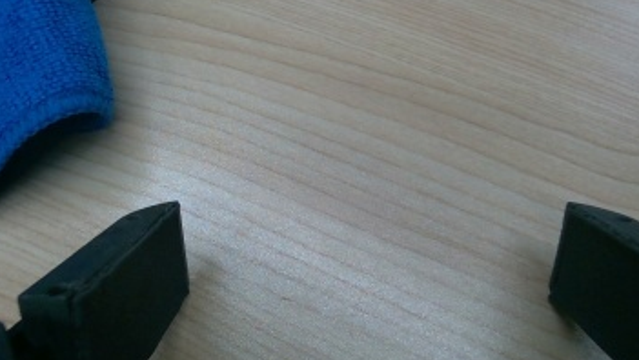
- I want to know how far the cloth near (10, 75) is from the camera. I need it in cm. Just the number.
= 11
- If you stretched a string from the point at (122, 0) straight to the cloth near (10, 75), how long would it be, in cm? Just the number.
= 6
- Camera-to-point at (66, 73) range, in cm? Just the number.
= 11
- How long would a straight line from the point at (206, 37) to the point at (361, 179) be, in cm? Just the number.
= 8
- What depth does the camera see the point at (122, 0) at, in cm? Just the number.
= 15
